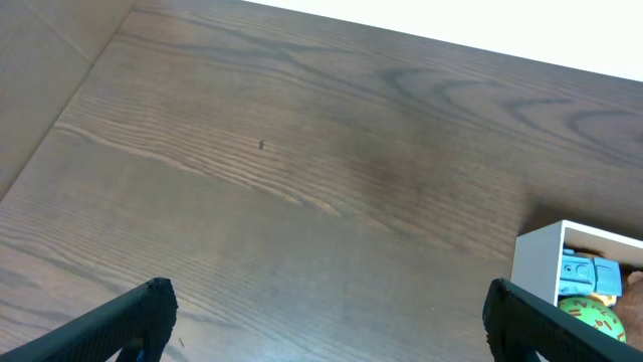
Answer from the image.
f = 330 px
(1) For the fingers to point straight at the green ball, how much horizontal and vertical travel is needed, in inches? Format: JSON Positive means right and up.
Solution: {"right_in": 11.0, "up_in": -7.9}
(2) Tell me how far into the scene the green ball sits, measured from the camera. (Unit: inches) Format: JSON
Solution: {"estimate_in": 13.4}
